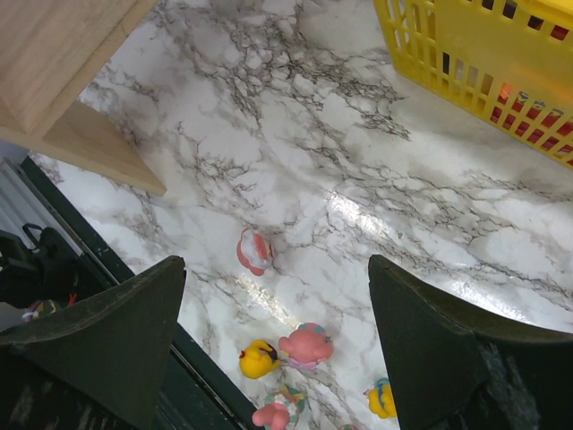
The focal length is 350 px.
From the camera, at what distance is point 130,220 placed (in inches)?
21.34

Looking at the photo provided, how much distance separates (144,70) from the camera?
0.59m

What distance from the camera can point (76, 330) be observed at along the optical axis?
7.5 cm

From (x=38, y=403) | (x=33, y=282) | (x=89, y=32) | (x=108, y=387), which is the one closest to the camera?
(x=38, y=403)

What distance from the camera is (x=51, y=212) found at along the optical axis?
59.8 cm

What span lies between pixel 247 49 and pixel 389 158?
0.909ft

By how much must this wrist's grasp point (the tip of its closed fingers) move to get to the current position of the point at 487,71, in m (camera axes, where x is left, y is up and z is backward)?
(-0.181, 0.148, -0.157)

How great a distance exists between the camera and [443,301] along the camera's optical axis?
3.63 inches

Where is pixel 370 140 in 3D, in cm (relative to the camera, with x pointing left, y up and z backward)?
(-10.3, 9.8, -44.7)

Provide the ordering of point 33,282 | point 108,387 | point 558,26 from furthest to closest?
point 33,282
point 558,26
point 108,387

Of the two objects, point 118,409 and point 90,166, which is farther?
point 90,166

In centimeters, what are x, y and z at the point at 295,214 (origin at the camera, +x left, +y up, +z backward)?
(-0.9, 0.3, -46.0)

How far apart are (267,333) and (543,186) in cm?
36.0

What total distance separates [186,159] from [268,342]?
0.953 feet

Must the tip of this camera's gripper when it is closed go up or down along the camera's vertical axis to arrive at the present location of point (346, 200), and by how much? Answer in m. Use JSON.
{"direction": "up", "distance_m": 0.041}

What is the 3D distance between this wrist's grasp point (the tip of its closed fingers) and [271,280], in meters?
0.31

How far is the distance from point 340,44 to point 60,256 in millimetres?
529

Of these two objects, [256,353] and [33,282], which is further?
[33,282]

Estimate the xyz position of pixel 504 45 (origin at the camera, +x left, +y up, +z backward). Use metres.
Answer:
(-0.162, 0.129, -0.260)

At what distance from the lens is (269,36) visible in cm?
52.3

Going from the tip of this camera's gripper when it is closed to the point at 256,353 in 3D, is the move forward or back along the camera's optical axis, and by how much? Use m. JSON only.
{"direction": "forward", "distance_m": 0.242}

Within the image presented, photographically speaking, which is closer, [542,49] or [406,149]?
[542,49]

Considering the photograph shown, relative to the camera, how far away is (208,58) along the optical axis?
551 millimetres

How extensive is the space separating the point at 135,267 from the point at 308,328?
0.28m

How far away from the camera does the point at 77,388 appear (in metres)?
0.07

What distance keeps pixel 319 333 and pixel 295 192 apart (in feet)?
0.59

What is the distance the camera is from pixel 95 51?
320mm
